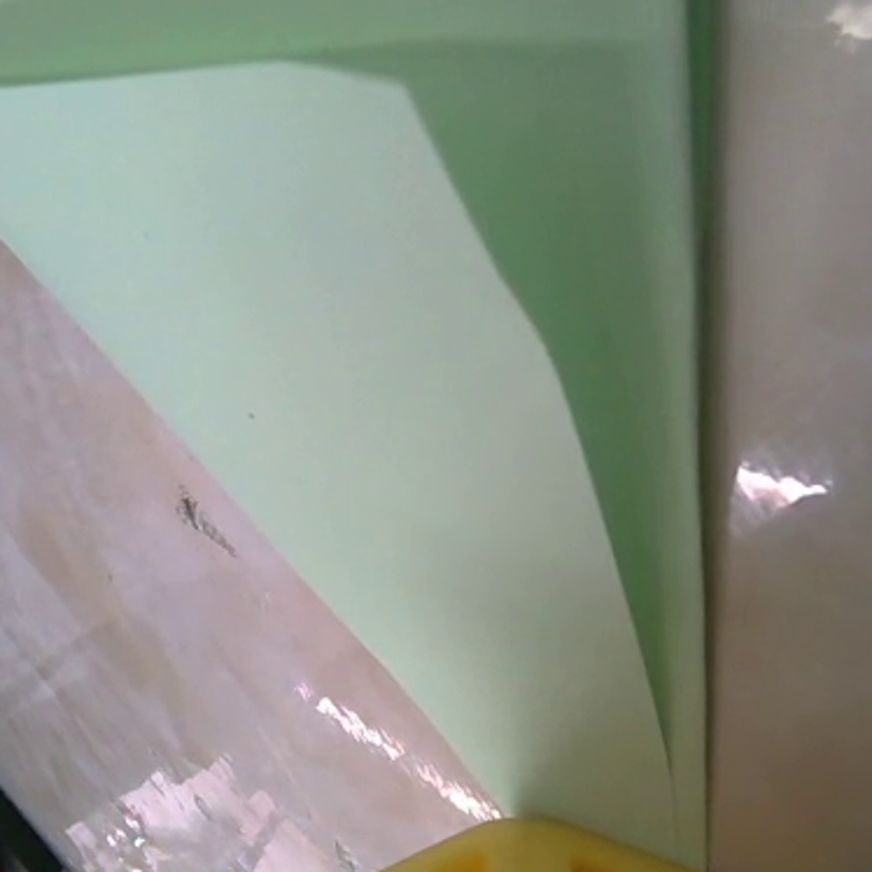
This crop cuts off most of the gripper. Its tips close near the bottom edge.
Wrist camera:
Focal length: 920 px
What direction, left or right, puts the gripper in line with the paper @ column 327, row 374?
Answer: Left
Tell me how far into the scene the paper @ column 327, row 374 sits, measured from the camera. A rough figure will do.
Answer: Approximately 8 centimetres
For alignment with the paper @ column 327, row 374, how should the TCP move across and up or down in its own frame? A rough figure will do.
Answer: Left by 2 centimetres, then up by 5 centimetres
